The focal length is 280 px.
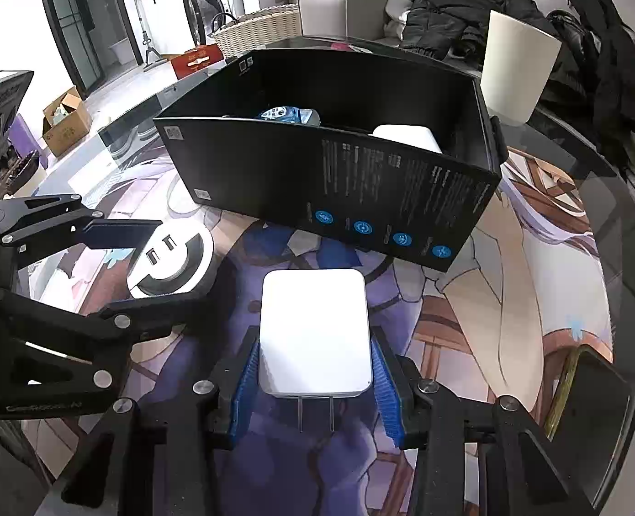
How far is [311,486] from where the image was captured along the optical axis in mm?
93

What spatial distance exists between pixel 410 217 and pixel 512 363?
0.10 m

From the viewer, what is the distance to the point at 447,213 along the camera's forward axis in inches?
4.36

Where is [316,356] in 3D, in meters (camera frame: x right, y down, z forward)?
(0.000, 0.037, 0.103)

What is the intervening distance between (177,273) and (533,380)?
200 mm

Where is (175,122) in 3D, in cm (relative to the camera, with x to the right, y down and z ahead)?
(-7.4, -7.2, 12.1)

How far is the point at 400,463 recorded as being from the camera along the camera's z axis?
0.316 ft

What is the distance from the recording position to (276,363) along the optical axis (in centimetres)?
10.2

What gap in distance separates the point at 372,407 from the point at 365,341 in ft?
0.12

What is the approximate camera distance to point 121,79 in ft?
6.05

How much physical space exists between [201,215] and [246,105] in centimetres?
9.5

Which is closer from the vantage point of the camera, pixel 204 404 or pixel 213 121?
pixel 204 404

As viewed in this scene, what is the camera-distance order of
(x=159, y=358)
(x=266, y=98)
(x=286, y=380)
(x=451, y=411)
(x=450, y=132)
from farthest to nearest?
(x=266, y=98) > (x=450, y=132) > (x=159, y=358) > (x=286, y=380) > (x=451, y=411)

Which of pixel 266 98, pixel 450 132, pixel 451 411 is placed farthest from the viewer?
pixel 266 98

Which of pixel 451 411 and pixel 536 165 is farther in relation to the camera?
pixel 536 165

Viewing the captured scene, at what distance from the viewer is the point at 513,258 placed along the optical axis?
14.7 cm

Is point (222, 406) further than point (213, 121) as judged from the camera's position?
No

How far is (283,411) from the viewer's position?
0.11m

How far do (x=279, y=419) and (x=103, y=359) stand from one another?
0.08m

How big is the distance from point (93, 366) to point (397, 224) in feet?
0.46

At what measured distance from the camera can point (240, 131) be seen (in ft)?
0.38

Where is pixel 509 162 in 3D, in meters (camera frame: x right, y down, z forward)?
(0.172, -0.087, 0.198)

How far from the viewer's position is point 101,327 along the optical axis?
81mm
